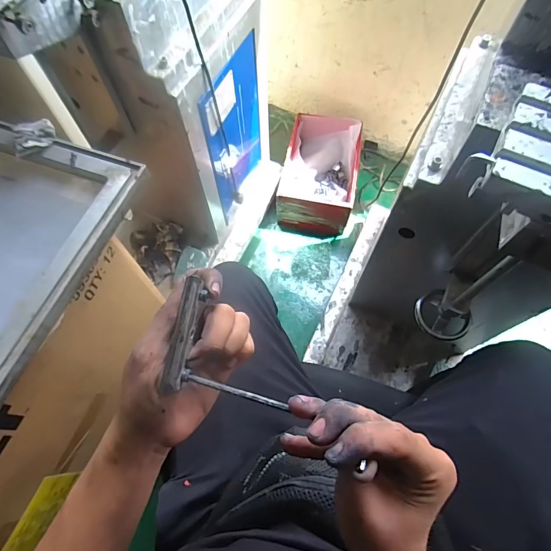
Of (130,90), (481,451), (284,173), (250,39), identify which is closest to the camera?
(481,451)

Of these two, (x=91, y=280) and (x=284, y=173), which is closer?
(x=91, y=280)

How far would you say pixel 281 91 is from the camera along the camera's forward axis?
1.371m

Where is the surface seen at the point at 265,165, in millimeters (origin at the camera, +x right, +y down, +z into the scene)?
(-33, -365, 1215)

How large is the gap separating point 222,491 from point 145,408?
0.717 ft

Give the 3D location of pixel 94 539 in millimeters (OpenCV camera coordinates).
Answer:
(-131, 191, 266)

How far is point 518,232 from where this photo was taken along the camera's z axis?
13.20 inches

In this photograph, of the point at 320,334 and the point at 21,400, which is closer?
the point at 21,400

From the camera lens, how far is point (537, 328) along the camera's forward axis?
1147 millimetres

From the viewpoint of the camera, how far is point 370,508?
0.217 m

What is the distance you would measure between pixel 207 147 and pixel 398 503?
0.755 metres

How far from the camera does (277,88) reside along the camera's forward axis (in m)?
1.366

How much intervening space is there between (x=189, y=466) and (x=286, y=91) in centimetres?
129.8

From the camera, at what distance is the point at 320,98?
52.02 inches

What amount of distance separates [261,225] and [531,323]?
0.919 m

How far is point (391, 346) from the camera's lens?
989mm

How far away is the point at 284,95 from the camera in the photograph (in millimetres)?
1380

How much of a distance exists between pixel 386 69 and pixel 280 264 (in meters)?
0.679

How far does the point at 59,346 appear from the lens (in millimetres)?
526

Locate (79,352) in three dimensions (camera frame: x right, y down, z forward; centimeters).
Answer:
(-30.2, 11.8, 56.6)

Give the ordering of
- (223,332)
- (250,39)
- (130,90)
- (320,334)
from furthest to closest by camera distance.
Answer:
1. (320,334)
2. (250,39)
3. (130,90)
4. (223,332)

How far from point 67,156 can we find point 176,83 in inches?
9.17

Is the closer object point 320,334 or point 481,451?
point 481,451
